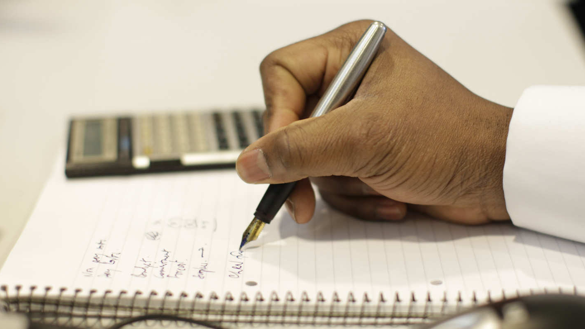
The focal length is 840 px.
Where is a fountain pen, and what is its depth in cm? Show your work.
Location: (321, 108)
Opposite edges: (240, 248), (380, 22)
Span in pixels = √((380 − 240)² + (248 − 22)²) = 266 px
True span ≈ 11.9 cm
Depth = focal length × true span ÷ span in pixels = 840 × 11.9 ÷ 266 = 37.6 cm
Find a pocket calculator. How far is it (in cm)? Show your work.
Location: (158, 141)
Opposite edges: (67, 152), (262, 132)
Span in pixels = √((262 − 67)² + (152 − 132)²) = 196 px
True span ≈ 10.4 cm
Depth = focal length × true span ÷ span in pixels = 840 × 10.4 ÷ 196 = 44.6 cm
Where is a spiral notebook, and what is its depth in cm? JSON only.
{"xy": [287, 260], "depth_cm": 35.7}
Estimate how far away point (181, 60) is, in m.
0.567
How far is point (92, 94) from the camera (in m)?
0.520
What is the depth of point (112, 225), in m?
0.380
